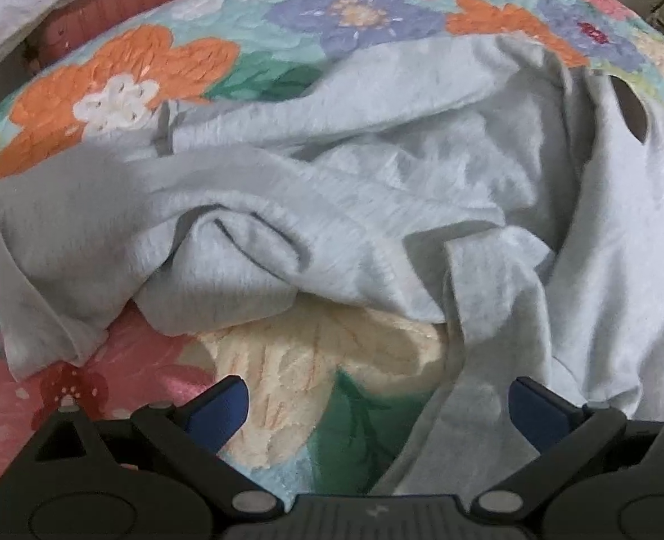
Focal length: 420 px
**Give an estimate of the distance between pixel column 586, row 342 and pixel column 443, row 176.
A: 10.4 cm B: 6.3 cm**
A

**Need the camera-distance difference: pixel column 443, row 176 minus pixel column 219, row 107.
A: 4.0 cm B: 2.7 cm**
B

**Please determine how far apart pixel column 303, row 23 and pixel column 290, row 38 are. Answer in centimeters.**
2.6 cm

**Depth estimate for pixel column 303, row 23, please.
A: 29.1 cm B: 17.8 cm C: 6.6 cm D: 10.9 cm**
A

